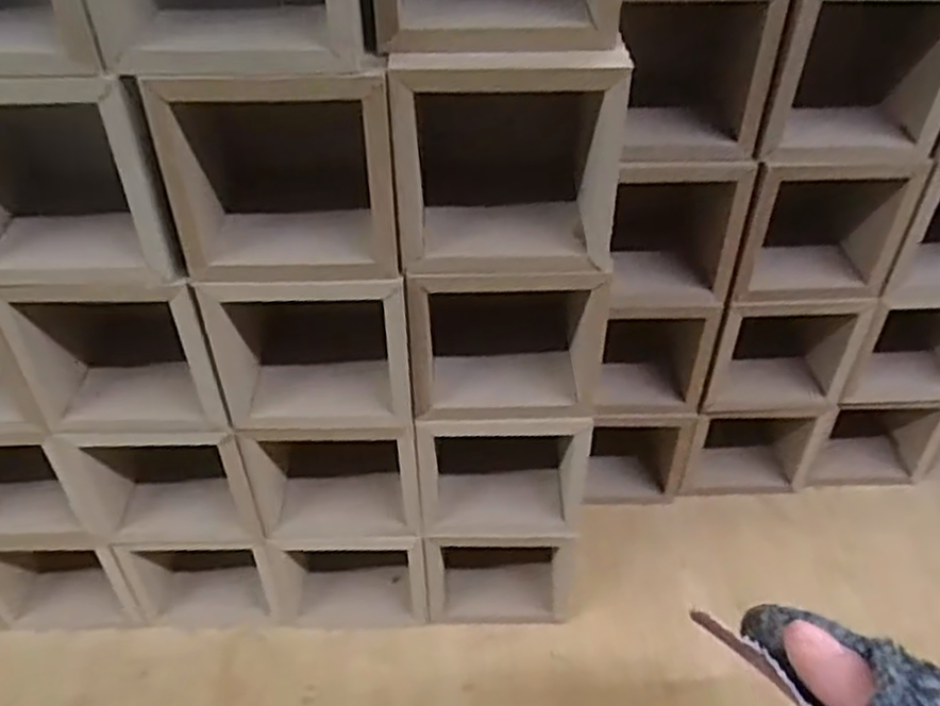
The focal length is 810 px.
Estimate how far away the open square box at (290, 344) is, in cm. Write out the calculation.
Edge pixels: (211, 351), (407, 351)
Actual size ≈ 6.6 cm
Size in pixels = 407 - 211 = 196 px
Distance from the camera = focal length × actual size / size in pixels = 810 × 6.6 / 196 = 27.3 cm
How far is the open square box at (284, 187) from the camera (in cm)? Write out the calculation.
Edge pixels: (162, 175), (393, 175)
Actual size ≈ 6.5 cm
Size in pixels = 393 - 162 = 231 px
Distance from the camera = focal length × actual size / size in pixels = 810 × 6.5 / 231 = 22.8 cm
